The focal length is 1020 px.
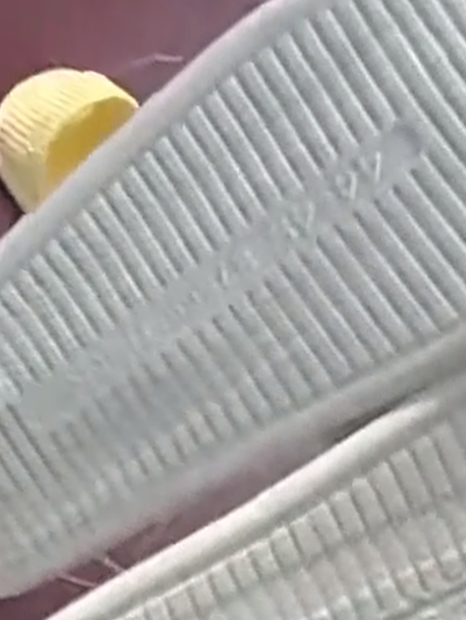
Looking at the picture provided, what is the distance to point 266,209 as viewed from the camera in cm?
29.2

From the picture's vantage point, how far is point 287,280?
292 millimetres

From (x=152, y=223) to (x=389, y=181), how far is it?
2.74 inches

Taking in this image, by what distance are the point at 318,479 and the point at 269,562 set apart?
1.04 inches

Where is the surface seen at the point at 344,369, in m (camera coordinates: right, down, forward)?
(0.031, 0.017, 0.288)

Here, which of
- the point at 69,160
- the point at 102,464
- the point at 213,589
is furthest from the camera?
the point at 69,160

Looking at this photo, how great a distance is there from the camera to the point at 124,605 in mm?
281

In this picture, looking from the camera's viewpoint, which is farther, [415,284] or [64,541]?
[64,541]

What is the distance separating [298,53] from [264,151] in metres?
0.029

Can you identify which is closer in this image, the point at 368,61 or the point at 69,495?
the point at 368,61

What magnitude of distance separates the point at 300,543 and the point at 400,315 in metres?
0.068

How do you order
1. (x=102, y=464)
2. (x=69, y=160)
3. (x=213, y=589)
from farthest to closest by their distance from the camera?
(x=69, y=160)
(x=102, y=464)
(x=213, y=589)

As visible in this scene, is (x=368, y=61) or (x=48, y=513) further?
(x=48, y=513)

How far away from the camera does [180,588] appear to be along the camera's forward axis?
280 millimetres

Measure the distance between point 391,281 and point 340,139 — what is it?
0.042m

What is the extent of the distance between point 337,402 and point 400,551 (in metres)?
0.044

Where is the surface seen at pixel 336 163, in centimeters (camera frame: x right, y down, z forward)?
(2.9, -4.1, 28.8)

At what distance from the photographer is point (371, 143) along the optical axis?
11.23 inches

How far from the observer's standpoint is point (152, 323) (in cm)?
30.3

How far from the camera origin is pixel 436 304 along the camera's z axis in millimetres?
279

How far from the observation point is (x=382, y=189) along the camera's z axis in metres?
0.284

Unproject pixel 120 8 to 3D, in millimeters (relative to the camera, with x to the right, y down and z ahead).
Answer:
(-93, -248, 842)

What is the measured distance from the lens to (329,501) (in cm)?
28.1
